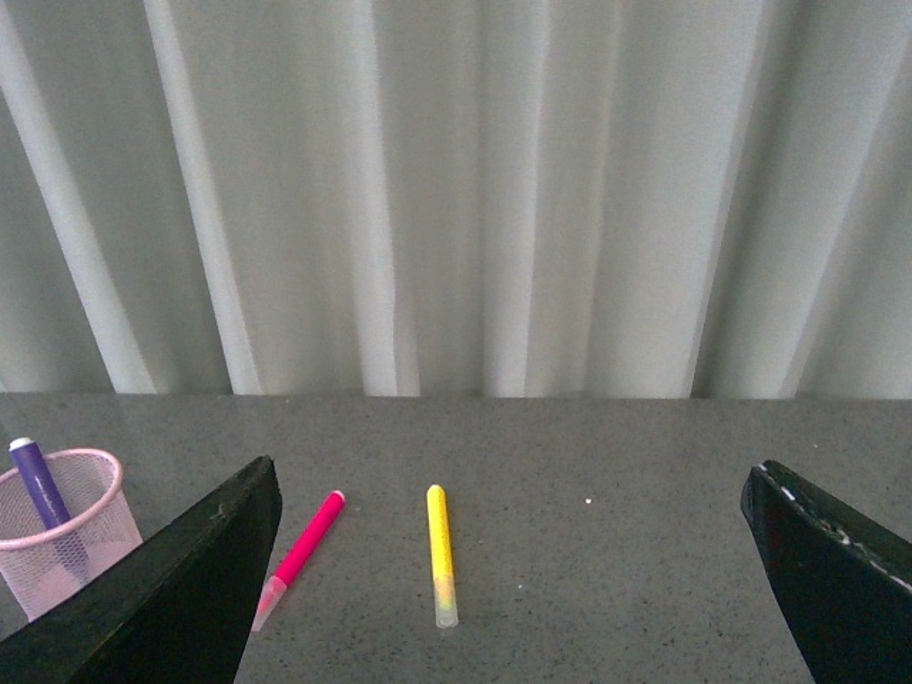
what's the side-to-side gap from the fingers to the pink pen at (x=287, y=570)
left by 0.136 metres

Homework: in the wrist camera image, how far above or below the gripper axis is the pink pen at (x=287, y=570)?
down by 0.288 metres

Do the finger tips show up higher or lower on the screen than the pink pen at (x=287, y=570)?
higher

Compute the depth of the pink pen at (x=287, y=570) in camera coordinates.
0.426 metres

